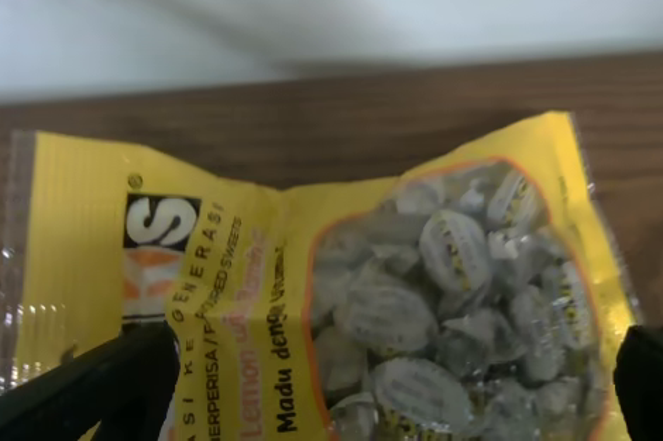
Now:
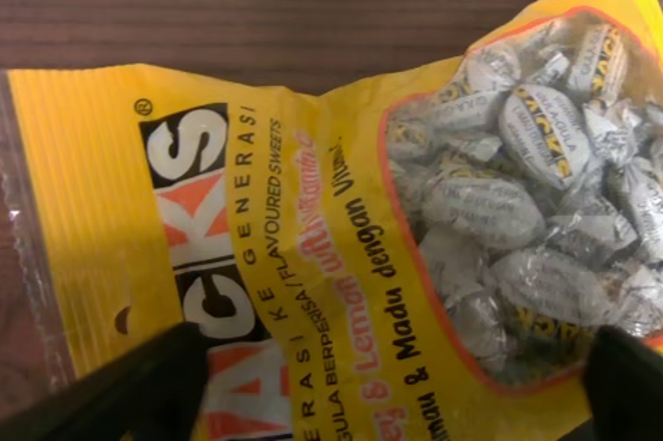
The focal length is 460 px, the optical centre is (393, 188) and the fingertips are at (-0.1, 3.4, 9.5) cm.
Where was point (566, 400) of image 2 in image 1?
out of view
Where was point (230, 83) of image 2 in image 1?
[211, 177]
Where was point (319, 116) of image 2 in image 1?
[276, 214]
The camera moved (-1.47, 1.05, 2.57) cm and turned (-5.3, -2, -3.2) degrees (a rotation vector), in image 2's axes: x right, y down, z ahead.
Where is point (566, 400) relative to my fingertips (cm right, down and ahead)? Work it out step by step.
Match in image 1: out of view, so can't triangulate
Depth by eye ≈ 9.2 cm
Right of the camera = (x − centre x) × depth / focal length = (566 − 393) × 9.2 / 460 = 3.5 cm
Down from the camera = (y − centre y) × depth / focal length = (400 − 188) × 9.2 / 460 = 4.2 cm
Offset = (right, down, depth) − fingertips = (3.5, 4.2, 9.2) − (-0.1, 3.4, 9.5) = (3.6, 0.8, -0.3) cm
Is that point where the fingertips would close? maybe
